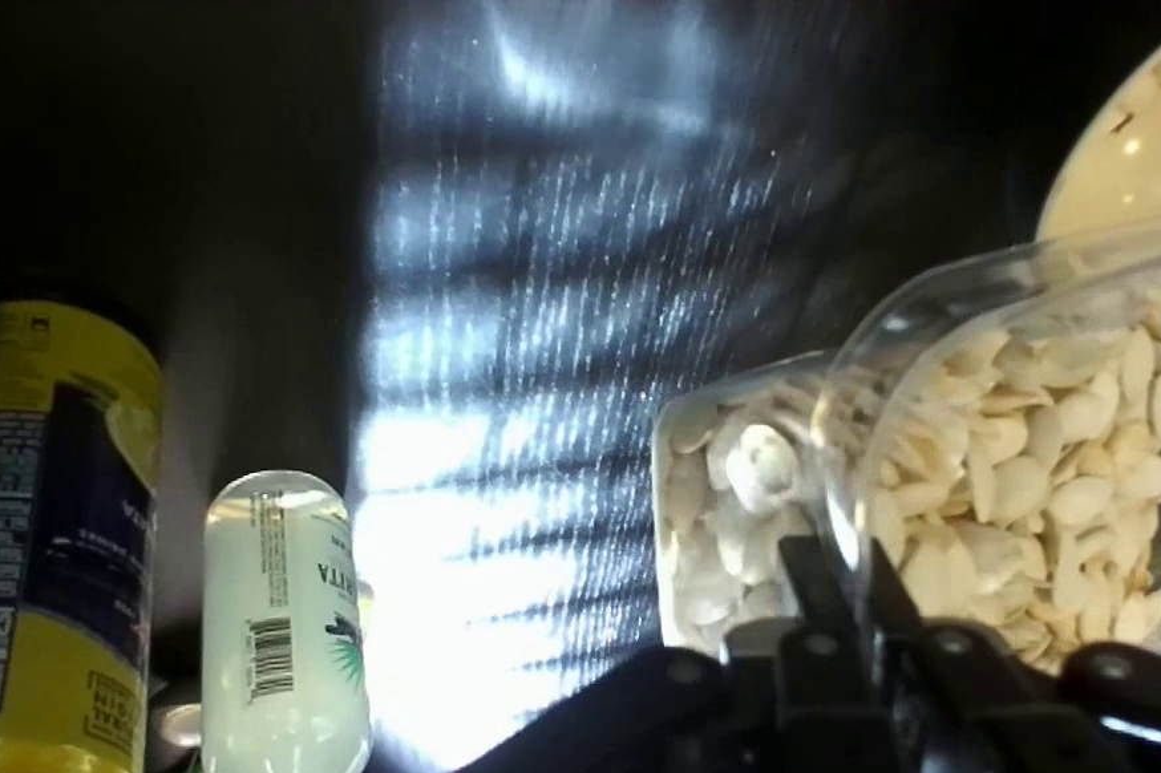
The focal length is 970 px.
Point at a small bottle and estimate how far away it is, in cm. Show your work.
Location: (284, 745)
Endpoints: (202, 696), (365, 696)
Span in the image = 365 - 202 = 163 px
True span ≈ 4.7 cm
Depth = focal length × true span / span in the image = 970 × 4.7 / 163 = 28.0 cm
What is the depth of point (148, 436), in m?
0.27
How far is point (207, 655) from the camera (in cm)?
30.6
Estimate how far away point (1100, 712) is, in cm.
11.5
